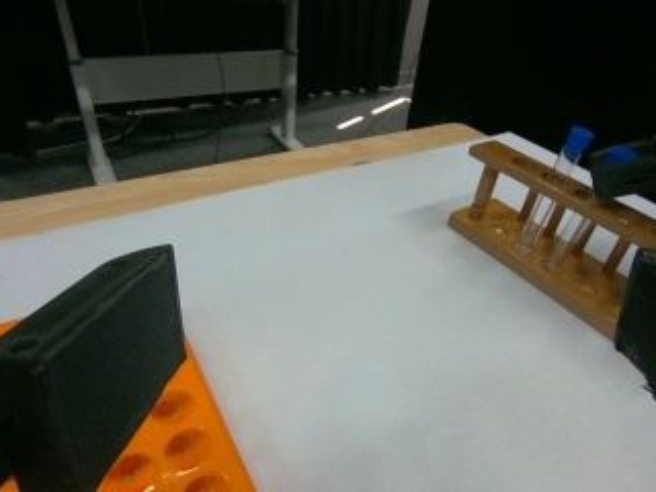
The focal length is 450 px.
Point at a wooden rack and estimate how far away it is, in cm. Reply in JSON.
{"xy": [585, 283], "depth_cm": 36.7}
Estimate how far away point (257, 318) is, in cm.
31.2
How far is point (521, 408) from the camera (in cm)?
27.8
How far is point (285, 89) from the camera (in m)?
1.802
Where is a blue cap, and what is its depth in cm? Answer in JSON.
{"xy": [620, 154], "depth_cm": 30.9}
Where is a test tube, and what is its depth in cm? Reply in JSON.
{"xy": [579, 140], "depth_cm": 33.1}
